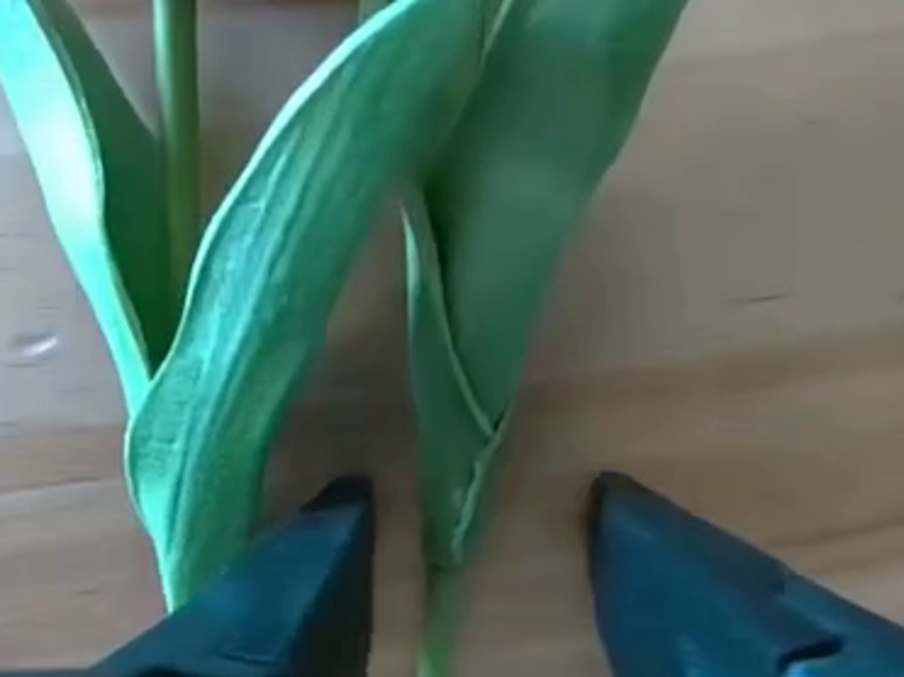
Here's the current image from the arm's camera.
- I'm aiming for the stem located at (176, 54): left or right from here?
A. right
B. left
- B.
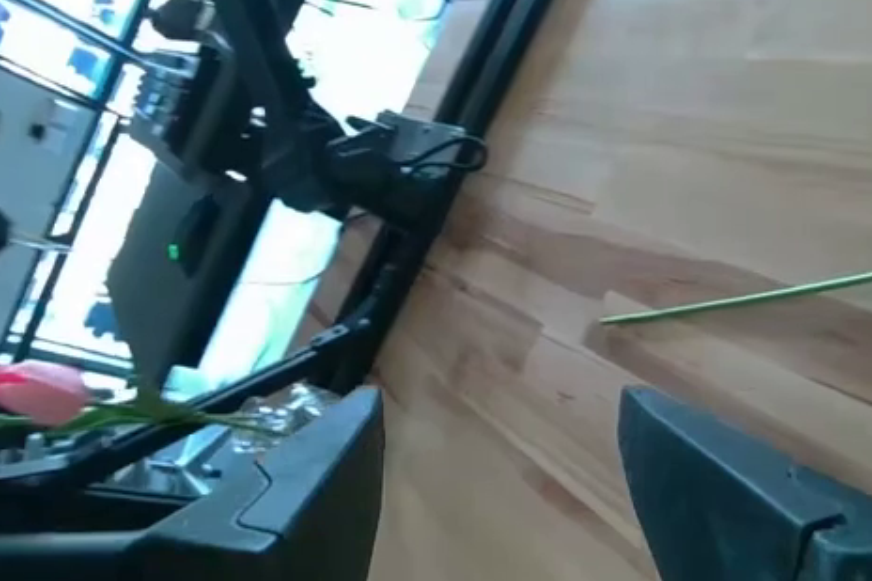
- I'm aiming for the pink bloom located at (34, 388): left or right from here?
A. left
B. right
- A.
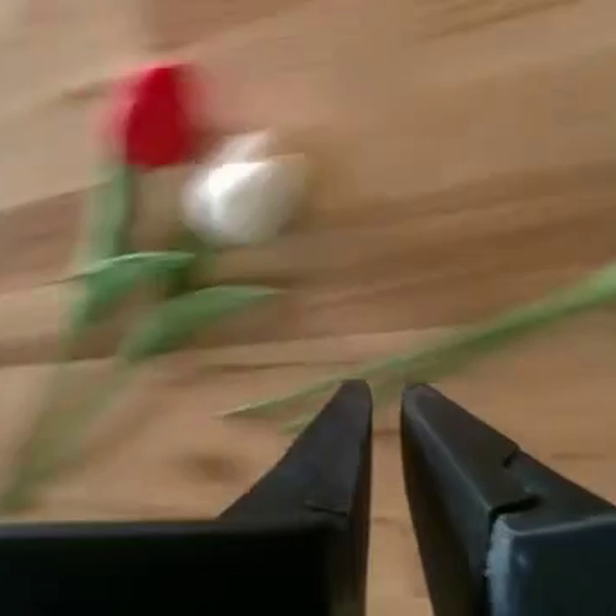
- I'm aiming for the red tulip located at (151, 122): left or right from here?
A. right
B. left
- B.
